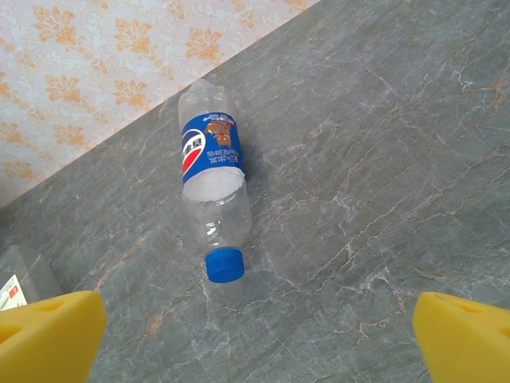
Input: is the blue cap at column 224, row 261 more than 2 inches across
Format: JSON
Output: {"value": false}
Input: On screen, is the label positioned down or up compared with the blue cap at column 224, row 261? Format: JSON
Output: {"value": "up"}
